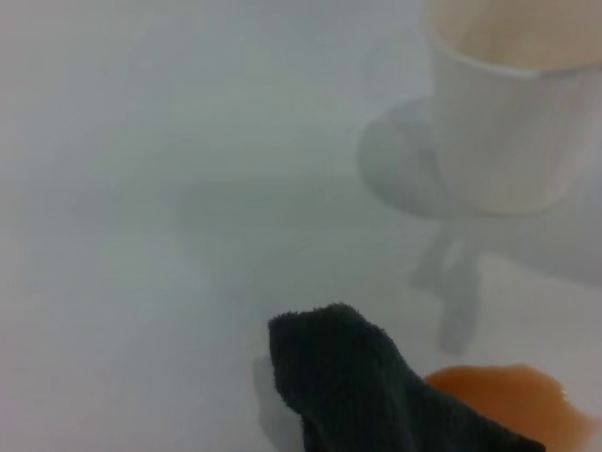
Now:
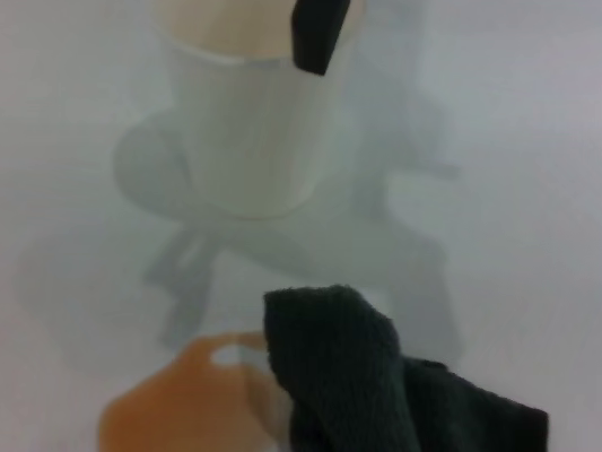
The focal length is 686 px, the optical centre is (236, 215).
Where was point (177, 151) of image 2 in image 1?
[416, 149]
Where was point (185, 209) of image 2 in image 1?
[434, 208]
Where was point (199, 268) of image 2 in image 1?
[457, 268]
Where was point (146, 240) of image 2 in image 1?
[399, 240]
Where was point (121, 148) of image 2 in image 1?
[360, 148]
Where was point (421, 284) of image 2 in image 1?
out of view
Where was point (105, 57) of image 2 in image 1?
[330, 54]
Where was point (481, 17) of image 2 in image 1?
out of view
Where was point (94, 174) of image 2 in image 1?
[338, 175]
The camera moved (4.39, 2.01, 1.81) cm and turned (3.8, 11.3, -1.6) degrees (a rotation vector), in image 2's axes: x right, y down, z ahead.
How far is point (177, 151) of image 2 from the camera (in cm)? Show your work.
In image 1: (416, 149)
Lens distortion: small
Corrected for the turn = (416, 149) rotated by (-3.8, -11.3, 1.6) degrees = (277, 199)
Parallax in x = 277 - 177 = 100 px
Pixels from centre = 277 - 236 = 41 px
Depth = (focal length × move right - pixels from centre × move ahead) / parallax = (686 × 4.39 - 41 × 1.81) / 100 = (3011.54 - 74.21) / 100 = 2937.33 / 100 = 29.4 cm
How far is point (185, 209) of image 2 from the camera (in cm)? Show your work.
In image 1: (434, 208)
Lens distortion: small
Corrected for the turn = (434, 208) rotated by (-3.8, -11.3, 1.6) degrees = (293, 257)
Parallax in x = 293 - 185 = 108 px
Pixels from centre = 293 - 236 = 57 px
Depth = (focal length × move right - pixels from centre × move ahead) / parallax = (686 × 4.39 - 57 × 1.81) / 108 = (3011.54 - 103.17) / 108 = 2908.37 / 108 = 26.9 cm
